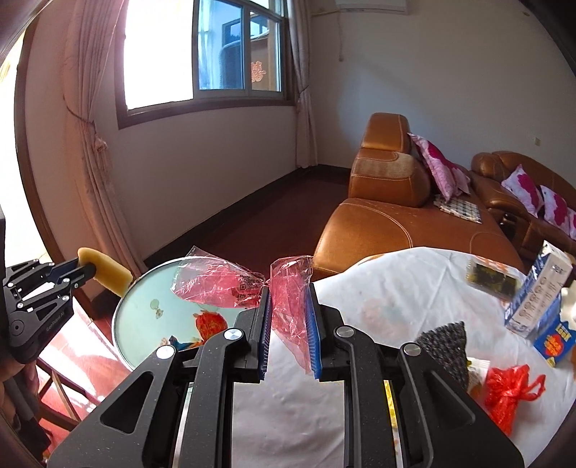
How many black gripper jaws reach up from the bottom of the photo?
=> Two
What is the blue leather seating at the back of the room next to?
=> The leather seating is brown, not blue, and it is next to the wall.
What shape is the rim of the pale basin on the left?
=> The basin's rim is round.
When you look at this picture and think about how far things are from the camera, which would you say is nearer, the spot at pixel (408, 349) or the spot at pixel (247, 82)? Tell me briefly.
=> The spot at pixel (408, 349), I think.
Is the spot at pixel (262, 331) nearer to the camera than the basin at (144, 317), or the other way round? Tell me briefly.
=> Should be the spot at pixel (262, 331).
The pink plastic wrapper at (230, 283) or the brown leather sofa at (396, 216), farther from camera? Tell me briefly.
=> The brown leather sofa is farther.
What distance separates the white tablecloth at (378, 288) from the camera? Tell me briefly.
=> The depth is 0.26 m.
